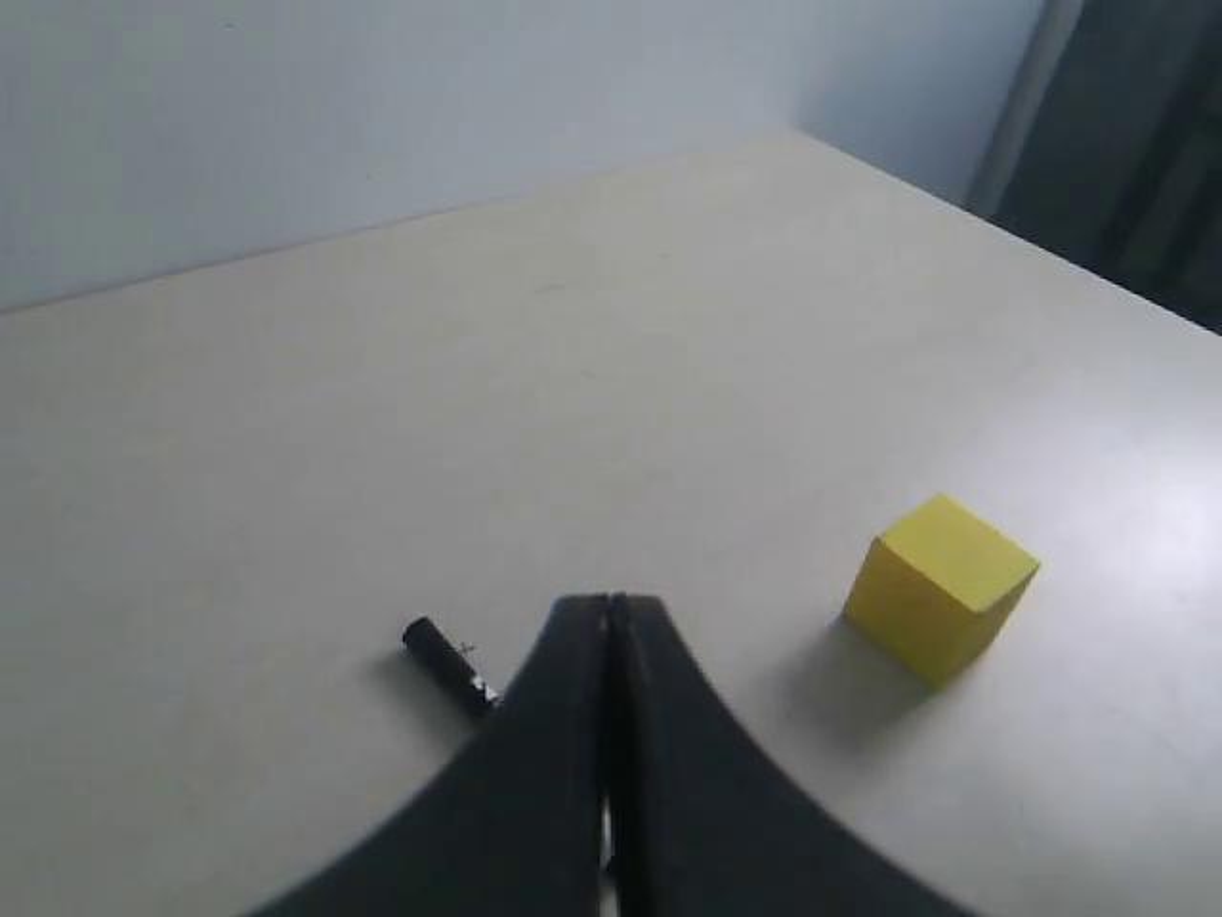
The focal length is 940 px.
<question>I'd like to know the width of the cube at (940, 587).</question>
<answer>0.074 meters</answer>
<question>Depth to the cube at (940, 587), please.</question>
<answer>0.446 meters</answer>
